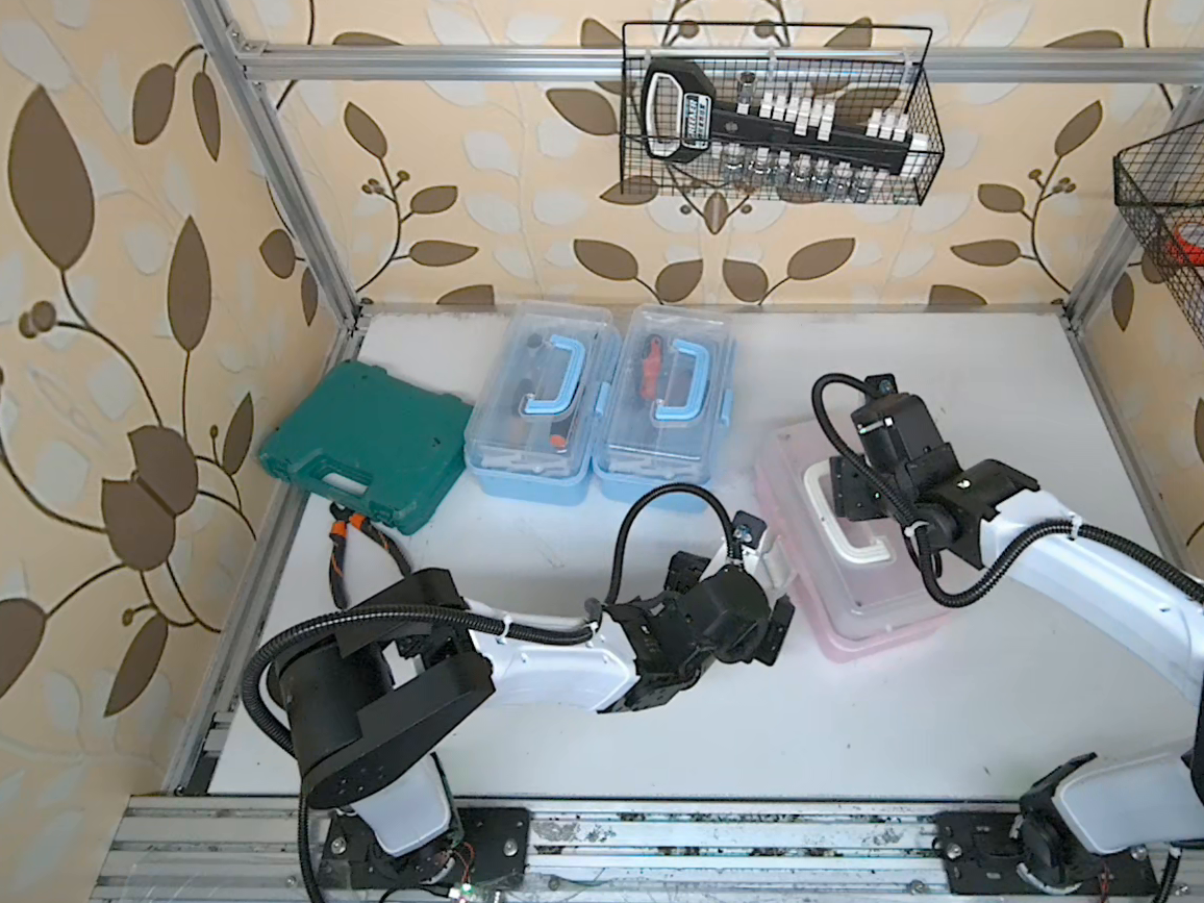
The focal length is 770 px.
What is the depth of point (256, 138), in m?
0.996
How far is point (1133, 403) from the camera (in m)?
1.159
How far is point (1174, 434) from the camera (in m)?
1.044
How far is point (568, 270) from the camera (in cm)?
120.1
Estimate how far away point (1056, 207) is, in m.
1.107
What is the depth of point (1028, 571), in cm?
56.5
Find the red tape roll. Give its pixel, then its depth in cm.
(1196, 254), 82.8 cm
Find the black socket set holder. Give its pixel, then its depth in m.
(681, 115), 0.871 m
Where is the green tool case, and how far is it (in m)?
(399, 444), 1.003 m
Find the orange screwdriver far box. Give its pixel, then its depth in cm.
(650, 369), 105.0 cm
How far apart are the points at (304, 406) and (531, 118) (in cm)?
49.9
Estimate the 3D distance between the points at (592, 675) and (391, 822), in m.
0.194
